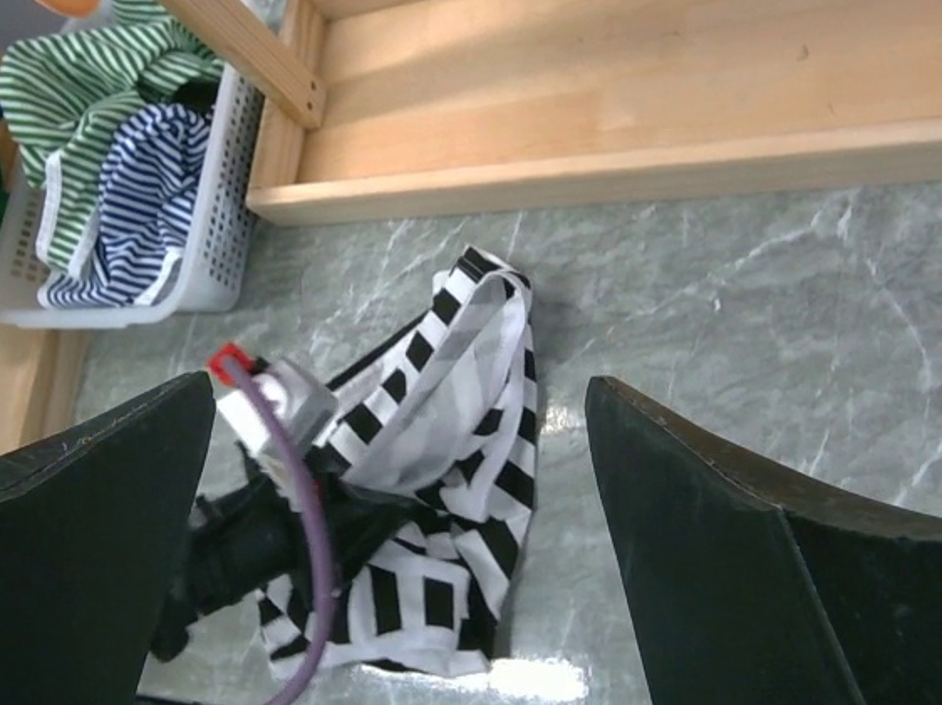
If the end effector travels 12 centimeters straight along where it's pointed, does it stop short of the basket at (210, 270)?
Yes
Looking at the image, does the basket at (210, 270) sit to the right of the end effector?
No
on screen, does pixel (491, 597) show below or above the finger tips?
Below
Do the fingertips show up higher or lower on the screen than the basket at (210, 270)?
Lower
